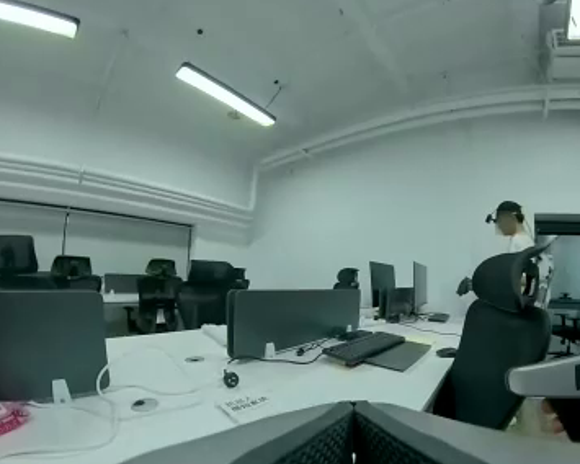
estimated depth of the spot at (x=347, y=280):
2511 mm
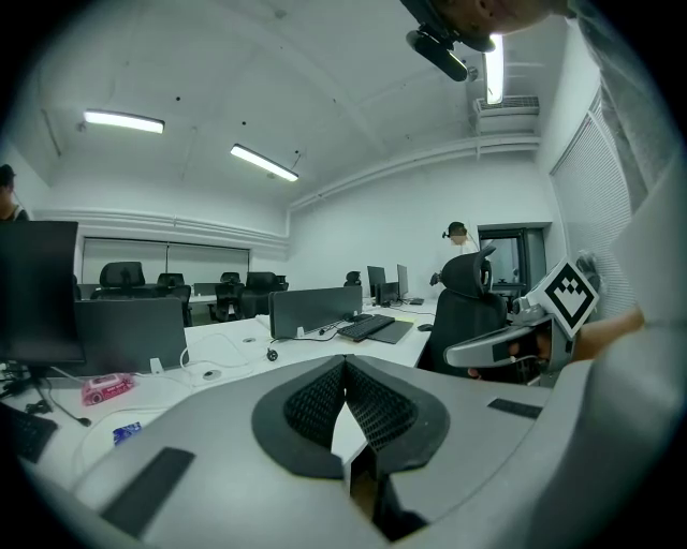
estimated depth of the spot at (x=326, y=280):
3381 mm
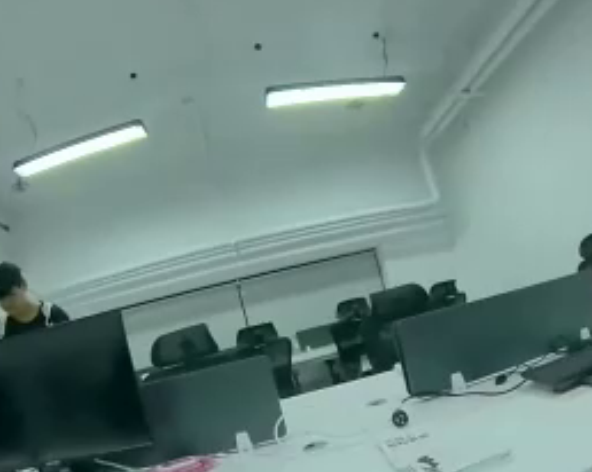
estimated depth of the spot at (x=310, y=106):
3783 mm
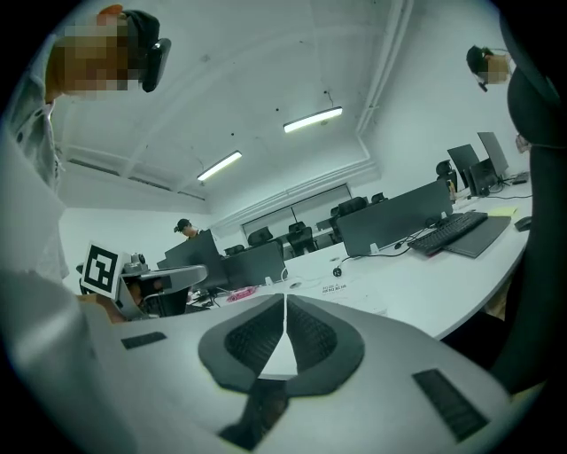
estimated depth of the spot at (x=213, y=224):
3860 mm
